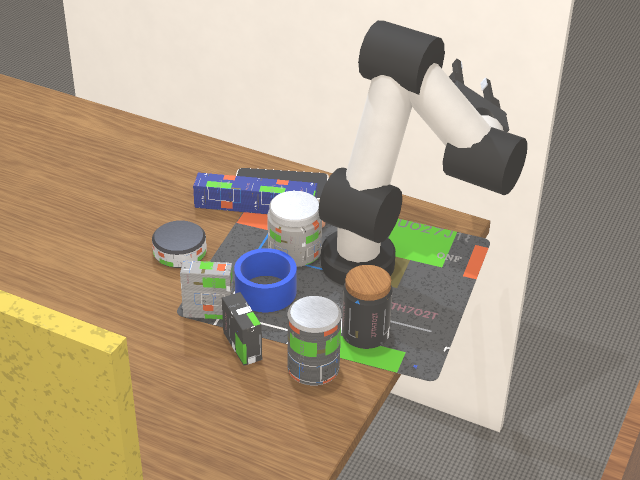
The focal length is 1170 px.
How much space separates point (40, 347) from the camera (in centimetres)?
89.2

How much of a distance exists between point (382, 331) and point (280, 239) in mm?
238

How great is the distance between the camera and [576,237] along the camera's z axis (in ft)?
10.55

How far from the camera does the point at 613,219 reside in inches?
129.24

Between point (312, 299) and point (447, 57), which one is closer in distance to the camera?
point (312, 299)

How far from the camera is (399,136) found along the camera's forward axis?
172.9 cm

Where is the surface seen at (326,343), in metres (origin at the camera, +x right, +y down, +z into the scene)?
(0.009, 0.141, 1.595)

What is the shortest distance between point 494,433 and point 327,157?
0.76m

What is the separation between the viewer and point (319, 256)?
186.9 cm

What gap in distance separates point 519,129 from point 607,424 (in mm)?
857

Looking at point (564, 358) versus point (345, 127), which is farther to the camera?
point (564, 358)

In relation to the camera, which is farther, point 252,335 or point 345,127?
point 345,127

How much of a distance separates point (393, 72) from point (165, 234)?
453 millimetres

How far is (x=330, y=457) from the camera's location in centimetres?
154.5

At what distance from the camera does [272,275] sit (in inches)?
71.99

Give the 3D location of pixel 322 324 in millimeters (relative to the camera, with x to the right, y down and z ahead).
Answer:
(3, 114, 1584)

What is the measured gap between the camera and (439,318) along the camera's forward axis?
1760mm
